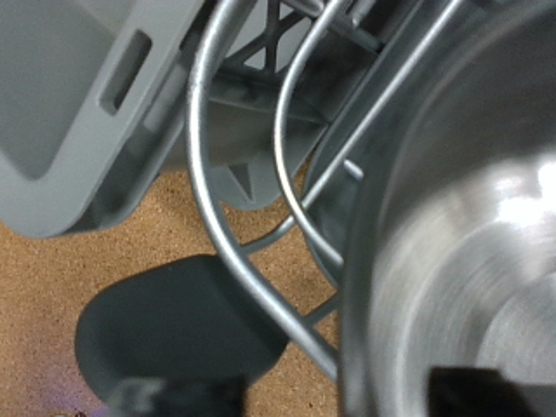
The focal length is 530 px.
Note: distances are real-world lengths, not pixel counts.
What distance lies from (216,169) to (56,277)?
8.26 inches

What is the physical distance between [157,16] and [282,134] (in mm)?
46

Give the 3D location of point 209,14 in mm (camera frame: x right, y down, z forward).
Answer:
(-17, -42, 117)

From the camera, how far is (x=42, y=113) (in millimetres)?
171

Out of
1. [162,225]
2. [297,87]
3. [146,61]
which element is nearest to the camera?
[146,61]

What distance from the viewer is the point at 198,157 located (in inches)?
4.68

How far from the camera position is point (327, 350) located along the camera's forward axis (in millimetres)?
107

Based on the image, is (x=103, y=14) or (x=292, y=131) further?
(x=103, y=14)

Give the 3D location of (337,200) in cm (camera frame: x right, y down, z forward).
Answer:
(2.0, -0.3, 20.4)

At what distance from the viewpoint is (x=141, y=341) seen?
0.116 m

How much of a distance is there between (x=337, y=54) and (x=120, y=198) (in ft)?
0.338

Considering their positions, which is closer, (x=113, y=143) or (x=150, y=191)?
(x=113, y=143)

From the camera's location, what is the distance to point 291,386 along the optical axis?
295 millimetres

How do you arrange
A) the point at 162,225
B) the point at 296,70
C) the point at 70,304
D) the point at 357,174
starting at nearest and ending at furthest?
the point at 296,70 → the point at 357,174 → the point at 162,225 → the point at 70,304

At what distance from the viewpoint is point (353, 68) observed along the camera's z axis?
20.5 cm

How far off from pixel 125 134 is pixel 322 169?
0.288 feet

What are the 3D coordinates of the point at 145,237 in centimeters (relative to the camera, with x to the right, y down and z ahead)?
(-9.0, 1.9, 33.7)

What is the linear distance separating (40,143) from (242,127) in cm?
6.7

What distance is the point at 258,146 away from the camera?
0.725ft

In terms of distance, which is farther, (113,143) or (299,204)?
(299,204)

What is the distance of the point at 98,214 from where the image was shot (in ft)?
0.487

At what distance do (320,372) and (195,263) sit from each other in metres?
0.166

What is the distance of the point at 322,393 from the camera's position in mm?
287
